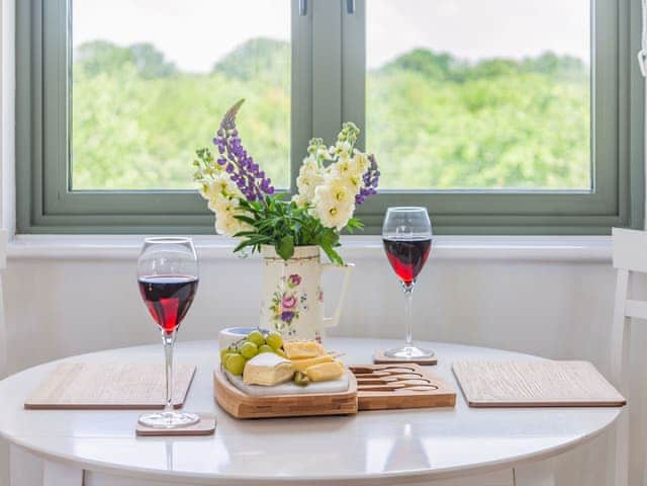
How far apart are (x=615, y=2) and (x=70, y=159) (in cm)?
142

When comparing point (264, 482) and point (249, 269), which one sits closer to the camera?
point (264, 482)

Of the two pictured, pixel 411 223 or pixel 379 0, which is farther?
pixel 379 0

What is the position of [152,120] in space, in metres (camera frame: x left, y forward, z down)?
(0.44, 2.34, -0.31)

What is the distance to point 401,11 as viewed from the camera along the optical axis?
230 centimetres

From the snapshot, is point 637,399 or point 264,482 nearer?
point 264,482

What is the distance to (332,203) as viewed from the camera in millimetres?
1507

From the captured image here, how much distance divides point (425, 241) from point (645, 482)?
27.0 inches

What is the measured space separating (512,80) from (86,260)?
1137 mm

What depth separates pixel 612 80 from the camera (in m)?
2.26

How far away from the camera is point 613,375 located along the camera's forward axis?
73.9 inches

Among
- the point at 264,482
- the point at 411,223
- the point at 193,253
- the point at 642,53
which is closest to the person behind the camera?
the point at 264,482

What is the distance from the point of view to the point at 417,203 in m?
2.29

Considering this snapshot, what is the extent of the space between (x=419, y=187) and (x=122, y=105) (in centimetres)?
78

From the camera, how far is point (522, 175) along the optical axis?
2.32 m

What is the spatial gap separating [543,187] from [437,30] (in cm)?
48

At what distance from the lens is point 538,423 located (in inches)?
46.6

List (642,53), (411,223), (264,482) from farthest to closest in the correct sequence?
(642,53) > (411,223) > (264,482)

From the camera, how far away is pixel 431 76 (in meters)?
2.31

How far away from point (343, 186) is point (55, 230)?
3.53 ft

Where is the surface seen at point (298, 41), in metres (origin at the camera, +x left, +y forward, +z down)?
(0.06, 2.29, -0.50)

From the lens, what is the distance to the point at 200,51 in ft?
7.62

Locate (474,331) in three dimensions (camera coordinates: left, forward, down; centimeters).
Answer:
(-36, 219, 21)
